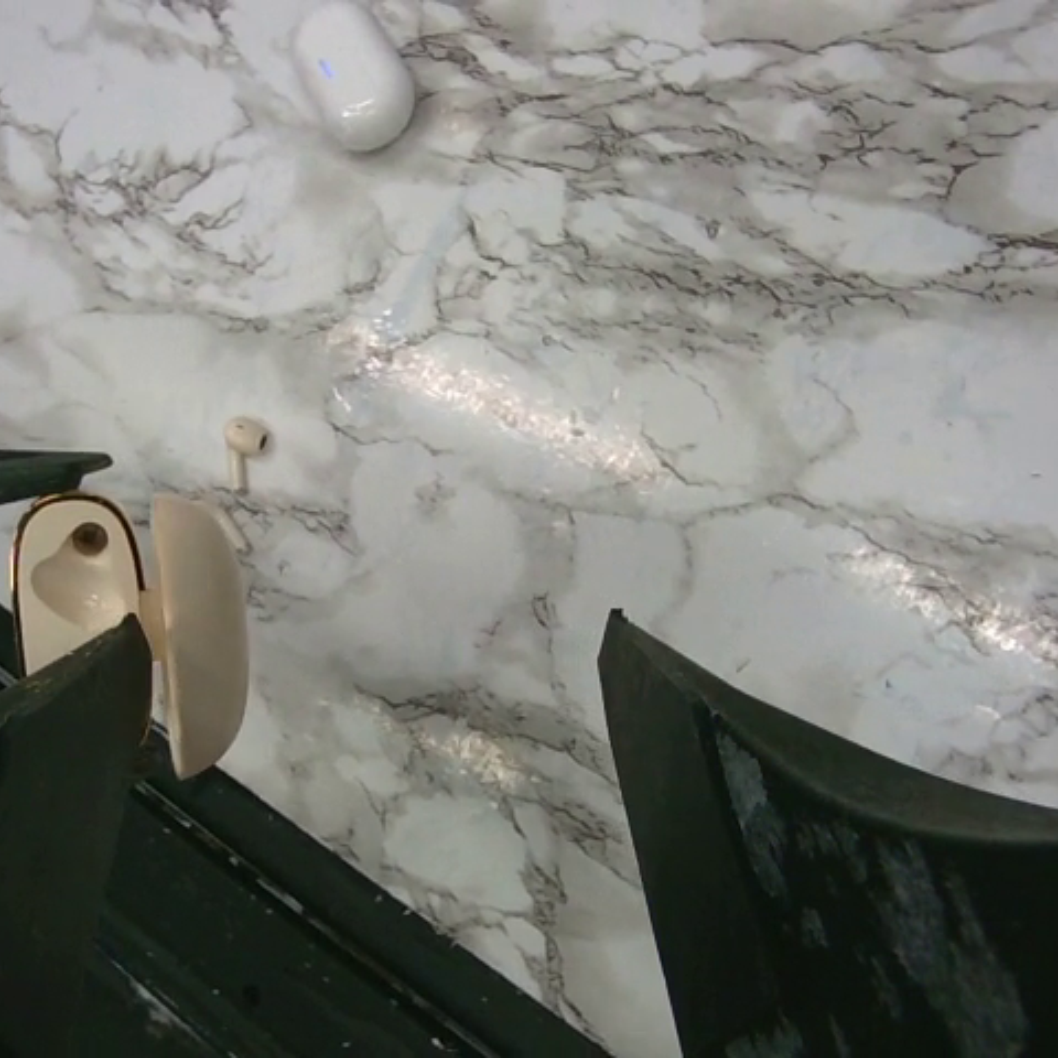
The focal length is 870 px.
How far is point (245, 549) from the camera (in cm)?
36.4
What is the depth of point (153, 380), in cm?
39.0
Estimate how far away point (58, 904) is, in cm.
11.1
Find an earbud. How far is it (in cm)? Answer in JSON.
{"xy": [247, 435], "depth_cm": 35.8}
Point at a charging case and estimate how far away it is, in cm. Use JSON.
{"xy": [353, 76], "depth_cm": 34.2}
